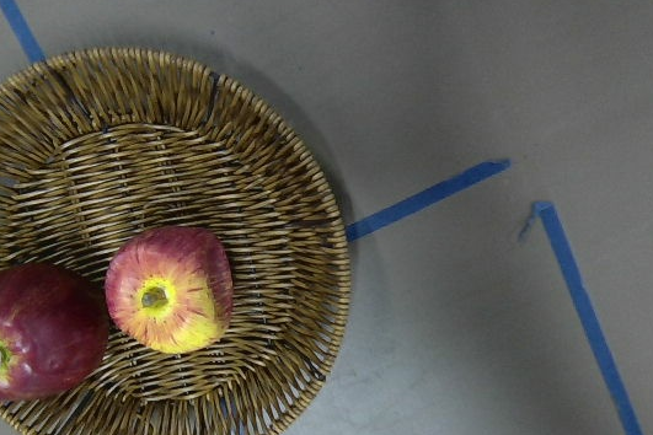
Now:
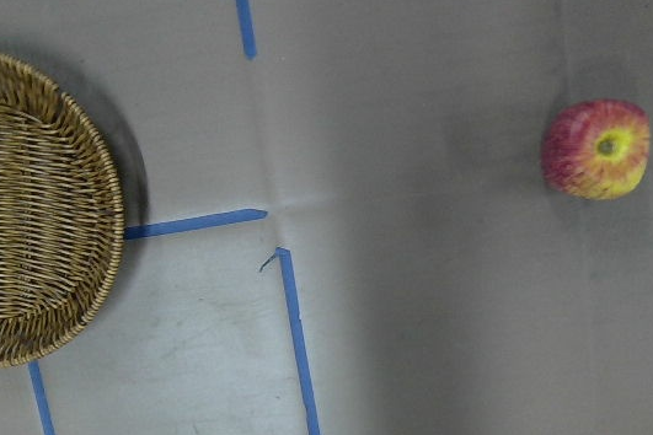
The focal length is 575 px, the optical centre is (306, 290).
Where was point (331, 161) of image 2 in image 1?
[587, 62]
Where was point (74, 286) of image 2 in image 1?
[280, 331]
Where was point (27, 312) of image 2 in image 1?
[227, 381]
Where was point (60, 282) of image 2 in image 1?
[259, 330]
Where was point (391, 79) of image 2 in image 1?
out of view
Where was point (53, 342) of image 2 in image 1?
[286, 412]
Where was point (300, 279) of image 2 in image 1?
[574, 235]
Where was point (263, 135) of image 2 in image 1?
[485, 55]
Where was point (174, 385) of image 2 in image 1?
[433, 418]
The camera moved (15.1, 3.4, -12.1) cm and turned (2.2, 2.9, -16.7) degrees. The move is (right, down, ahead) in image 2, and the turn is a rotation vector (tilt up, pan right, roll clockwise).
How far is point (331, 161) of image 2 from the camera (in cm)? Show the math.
Match in image 1: (587, 62)
Lens distortion: small
Corrected for the turn = (587, 62) rotated by (-2.2, -2.9, 16.7) degrees = (597, 175)
Parallax in x = 597 - 331 = 266 px
Pixels from centre = 597 - 306 = 291 px
Depth = (focal length * move right - pixels from centre * move ahead) / parallax = (575 * 15.1 - 291 * (-12.1)) / 266 = (8682.5 - (-3521.1)) / 266 = 12203.6 / 266 = 45.9 cm
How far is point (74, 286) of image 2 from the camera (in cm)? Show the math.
Match in image 1: (280, 331)
Lens distortion: small
Corrected for the turn = (280, 331) rotated by (-2.2, -2.9, 16.7) degrees = (237, 340)
Parallax in x = 237 - 74 = 163 px
Pixels from centre = 237 - 306 = -69 px
Depth = (focal length * move right - pixels from centre * move ahead) / parallax = (575 * 15.1 - (-69) * (-12.1)) / 163 = (8682.5 - 834.9) / 163 = 7847.6 / 163 = 48.1 cm
